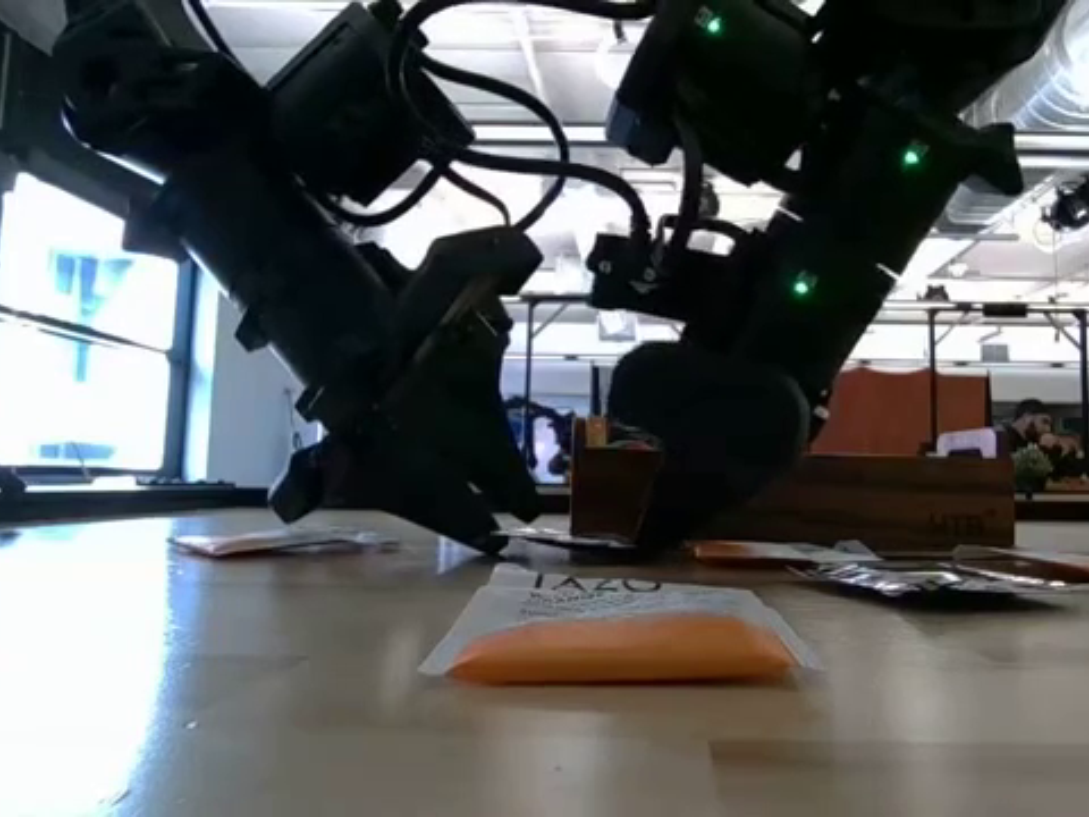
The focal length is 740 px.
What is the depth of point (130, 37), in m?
0.32
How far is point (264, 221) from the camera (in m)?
0.31
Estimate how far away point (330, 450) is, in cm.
32.9
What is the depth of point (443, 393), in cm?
29.4
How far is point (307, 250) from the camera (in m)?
0.31
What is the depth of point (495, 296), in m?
0.32
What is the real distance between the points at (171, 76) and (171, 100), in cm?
1.1
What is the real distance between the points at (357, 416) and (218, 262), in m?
0.08
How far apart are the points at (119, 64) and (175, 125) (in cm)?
3.0
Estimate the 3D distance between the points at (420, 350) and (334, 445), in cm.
7.1
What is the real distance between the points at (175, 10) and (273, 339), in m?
0.19
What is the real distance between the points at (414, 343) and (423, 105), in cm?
10.2
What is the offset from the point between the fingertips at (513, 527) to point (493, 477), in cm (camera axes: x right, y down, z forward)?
-0.4, -2.4, -2.2
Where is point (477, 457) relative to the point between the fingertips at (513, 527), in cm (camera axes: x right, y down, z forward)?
-1.0, -3.2, -2.6
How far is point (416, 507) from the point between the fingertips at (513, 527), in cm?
4.3
